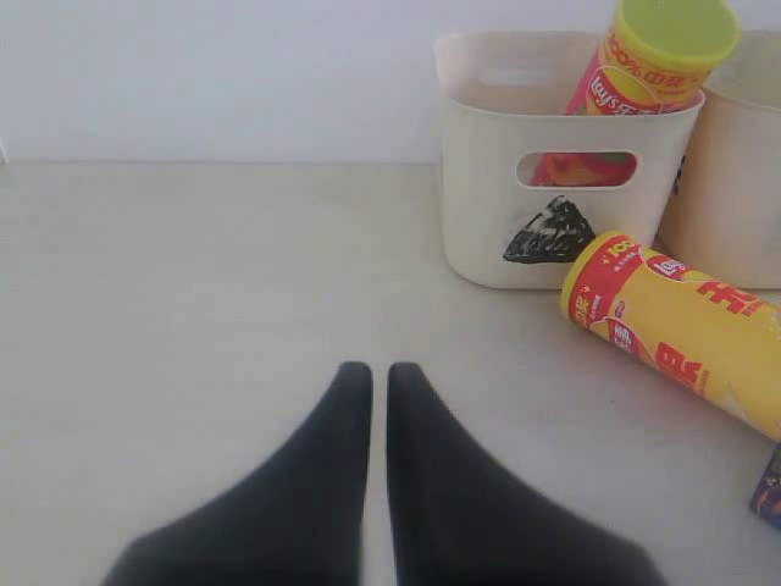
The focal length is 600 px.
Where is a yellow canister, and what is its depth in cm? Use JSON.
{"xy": [683, 342], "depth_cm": 34.4}
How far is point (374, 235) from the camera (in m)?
0.549
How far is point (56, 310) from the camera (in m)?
0.455
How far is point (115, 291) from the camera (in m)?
0.476
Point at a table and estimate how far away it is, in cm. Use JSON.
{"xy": [184, 305], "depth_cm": 46.1}
